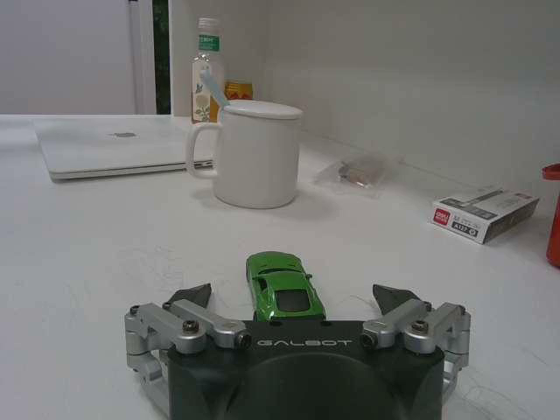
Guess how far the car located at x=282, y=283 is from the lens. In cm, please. 19.8 cm
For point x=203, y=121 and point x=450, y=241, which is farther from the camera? point x=203, y=121
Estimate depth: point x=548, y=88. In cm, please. 40.6 cm
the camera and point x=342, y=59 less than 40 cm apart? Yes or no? no
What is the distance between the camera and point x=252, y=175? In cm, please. 33.7 cm
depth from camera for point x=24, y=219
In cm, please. 28.5 cm
